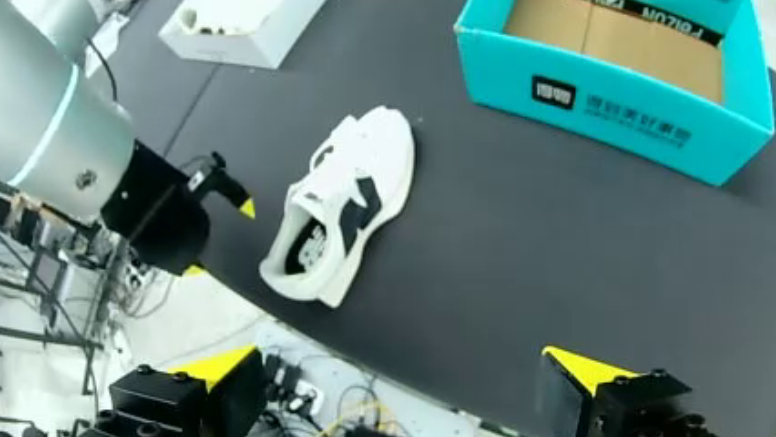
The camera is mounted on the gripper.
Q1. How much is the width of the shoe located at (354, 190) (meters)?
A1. Around 0.117 meters.

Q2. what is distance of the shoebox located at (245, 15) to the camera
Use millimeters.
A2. Around 636 millimeters.

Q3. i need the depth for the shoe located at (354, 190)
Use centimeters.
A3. Around 46.8 centimeters.

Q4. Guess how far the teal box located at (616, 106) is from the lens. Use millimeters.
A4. Around 397 millimeters.

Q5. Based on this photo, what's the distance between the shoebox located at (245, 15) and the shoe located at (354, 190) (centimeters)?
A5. Around 47.2 centimeters.

